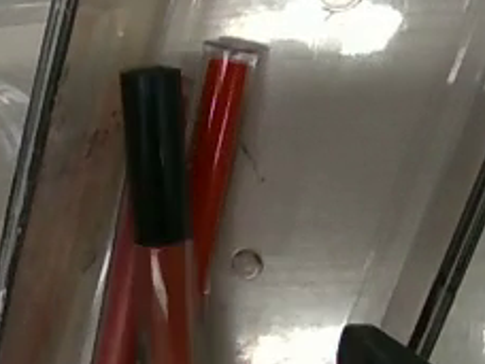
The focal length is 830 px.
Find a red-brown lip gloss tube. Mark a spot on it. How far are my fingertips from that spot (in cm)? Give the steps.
Where the fingertips would meet: at (155, 337), depth ≈ 14.9 cm
Red-brown lip gloss tube: at (154, 90), depth ≈ 19.1 cm
Ahead = object depth - fingertip depth = 19.1 - 14.9 = 4.2 cm
Right of the fingertips ≈ -0.2 cm
Down from the fingertips ≈ -5.2 cm
Total distance = √(ahead² + right² + down²) = √(4.2² + (-0.2)² + (-5.2)²) = 6.7 cm
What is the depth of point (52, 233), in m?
0.18
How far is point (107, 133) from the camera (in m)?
0.20
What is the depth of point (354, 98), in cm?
19.4
